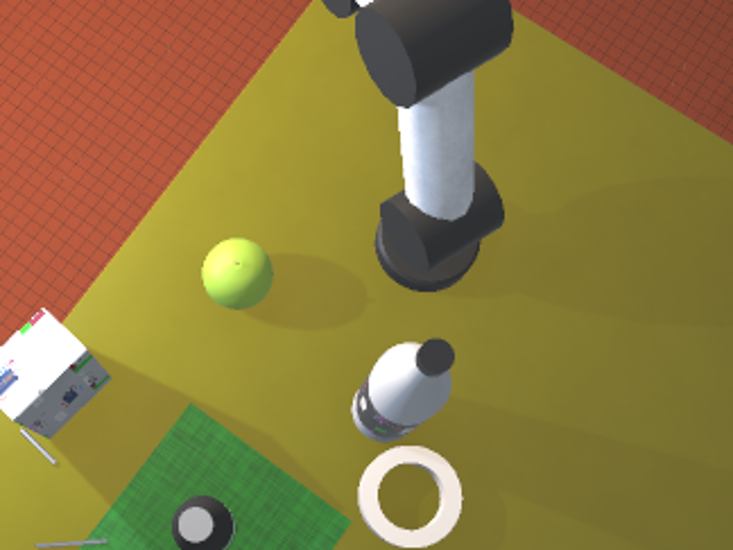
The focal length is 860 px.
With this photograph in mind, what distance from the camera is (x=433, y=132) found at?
83.3 centimetres

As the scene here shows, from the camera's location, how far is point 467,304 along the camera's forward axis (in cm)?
105.7

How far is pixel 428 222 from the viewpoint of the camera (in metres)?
0.927

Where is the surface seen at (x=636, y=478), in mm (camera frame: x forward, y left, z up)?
(1017, -313, -238)

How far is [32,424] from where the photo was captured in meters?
0.857

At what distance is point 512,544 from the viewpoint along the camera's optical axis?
0.976m

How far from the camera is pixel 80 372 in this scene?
863mm

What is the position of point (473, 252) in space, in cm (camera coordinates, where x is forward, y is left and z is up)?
(104.0, -12.5, 2.5)

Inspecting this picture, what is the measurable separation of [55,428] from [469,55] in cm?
59.1

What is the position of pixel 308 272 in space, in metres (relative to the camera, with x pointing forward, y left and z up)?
(1.045, 0.070, 0.003)

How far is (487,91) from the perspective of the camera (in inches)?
45.15

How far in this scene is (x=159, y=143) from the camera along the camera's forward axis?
6.657 feet

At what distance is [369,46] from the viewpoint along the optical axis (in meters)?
0.786
